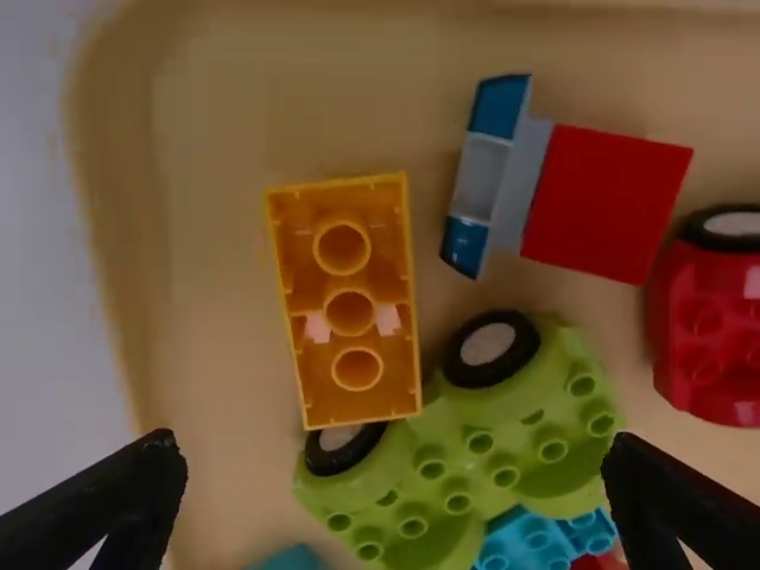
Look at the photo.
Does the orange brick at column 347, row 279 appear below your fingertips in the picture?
No.
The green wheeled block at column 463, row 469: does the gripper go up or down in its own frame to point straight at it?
You'd move down.
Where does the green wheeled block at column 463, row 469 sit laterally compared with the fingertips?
22 millimeters to the right, approximately.
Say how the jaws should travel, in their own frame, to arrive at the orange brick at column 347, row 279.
Move the gripper 11 millimeters to the left, 24 millimeters up and 36 millimeters forward.
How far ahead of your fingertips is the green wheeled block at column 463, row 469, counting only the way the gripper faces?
Close to 32 millimeters.
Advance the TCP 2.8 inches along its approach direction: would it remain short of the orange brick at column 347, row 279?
no
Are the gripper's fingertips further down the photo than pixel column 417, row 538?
No.
